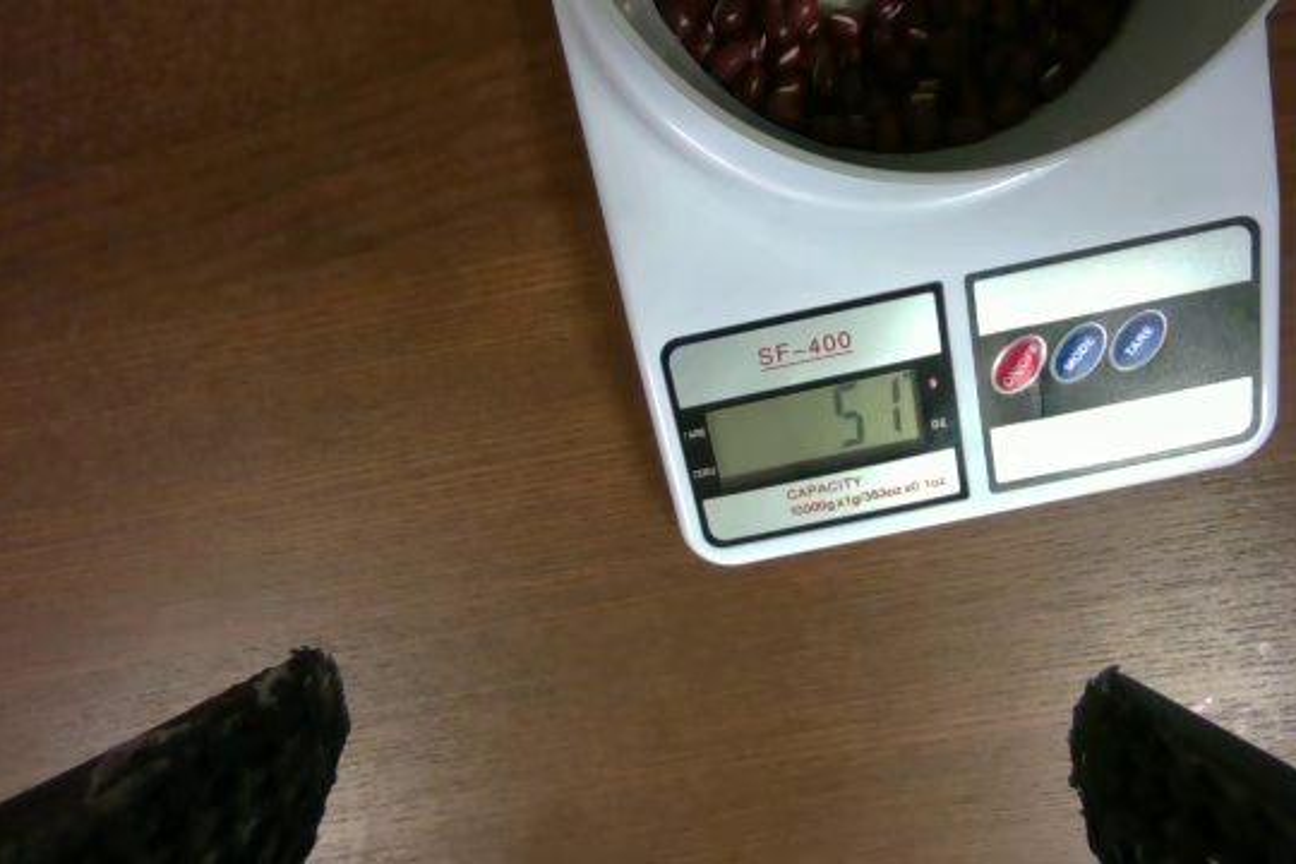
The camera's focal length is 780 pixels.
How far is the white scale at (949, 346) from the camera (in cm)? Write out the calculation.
Real size ≈ 15.5 cm
Opposite edges: (620, 282), (1278, 282)
Size in pixels = 1278 - 620 = 658 px
Distance = focal length × real size / size in pixels = 780 × 15.5 / 658 = 18.4 cm
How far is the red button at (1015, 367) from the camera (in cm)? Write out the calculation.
Real size ≈ 1.6 cm
Opposite edges: (992, 383), (1048, 346)
Size in pixels = √((1048 - 992)² + (383 - 346)²) = 67 px
Distance = focal length × real size / size in pixels = 780 × 1.6 / 67 = 18.6 cm
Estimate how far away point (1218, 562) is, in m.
0.22
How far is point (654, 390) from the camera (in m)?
0.19
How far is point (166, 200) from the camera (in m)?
0.20
